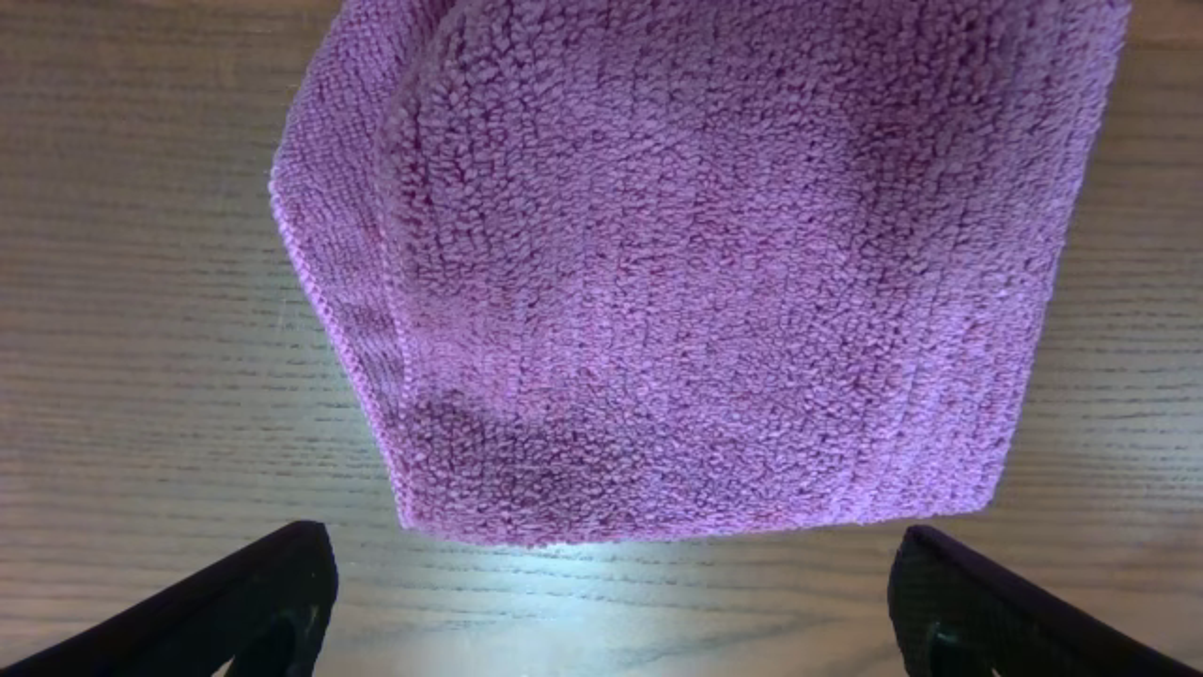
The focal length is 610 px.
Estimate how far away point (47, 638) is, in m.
0.202
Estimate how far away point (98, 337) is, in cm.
15.7
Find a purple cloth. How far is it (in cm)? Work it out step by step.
Position in the image: (673, 222)
Edges: (297, 272), (1053, 272)
Size in the image = 1053 - 297 = 756 px
Actual size ≈ 16.0 cm
Distance = focal length * actual size / size in the image = 610 * 16.0 / 756 = 12.9 cm
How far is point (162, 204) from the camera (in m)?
0.143
